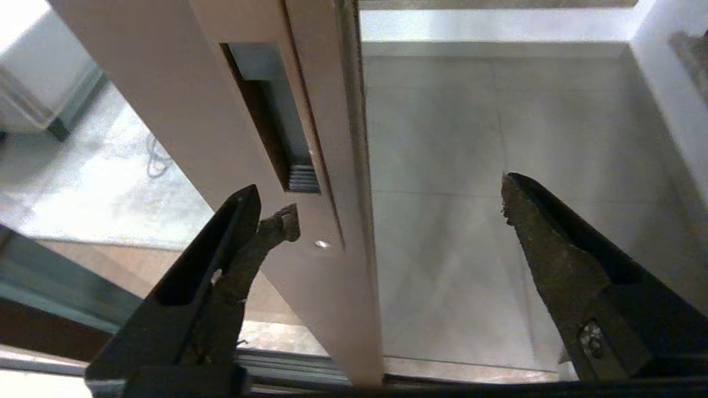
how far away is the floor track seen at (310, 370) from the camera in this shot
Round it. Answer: About 42 inches.
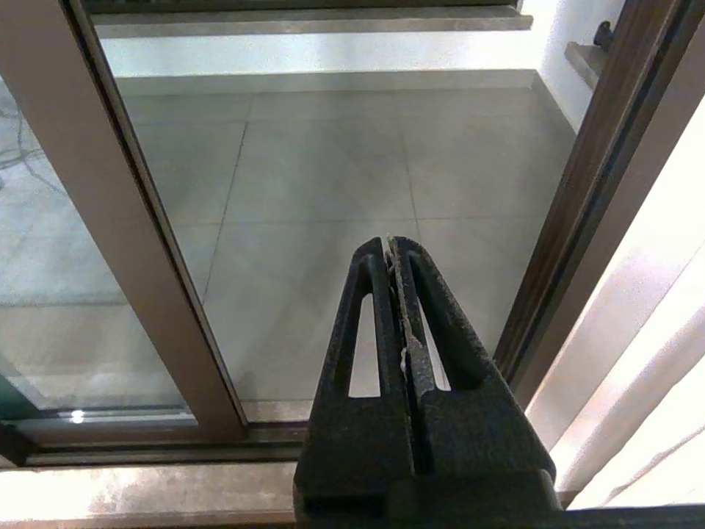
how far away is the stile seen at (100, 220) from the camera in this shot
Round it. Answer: About 21 inches.
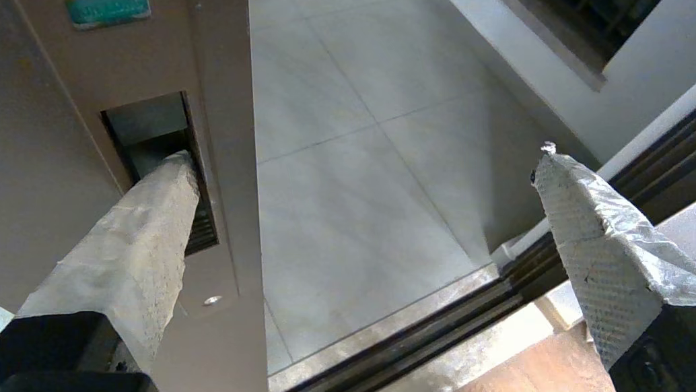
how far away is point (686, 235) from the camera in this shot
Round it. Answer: About 31 inches.
